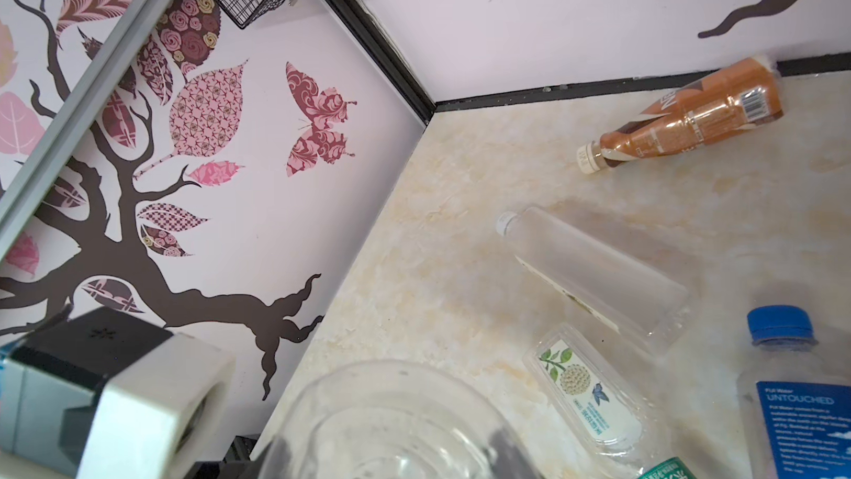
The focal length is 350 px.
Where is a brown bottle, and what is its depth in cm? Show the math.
Pixel: (728, 102)
Opposite edges: (668, 93), (689, 150)
Span in the image = sqrt((689 - 668)^2 + (150 - 93)^2) = 61 px
Actual span: about 5.6 cm
Depth = focal length * actual span / span in the image = 350 * 5.6 / 61 = 32.1 cm
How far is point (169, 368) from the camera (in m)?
0.094
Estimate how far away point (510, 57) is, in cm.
55.3
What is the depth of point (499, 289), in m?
0.442
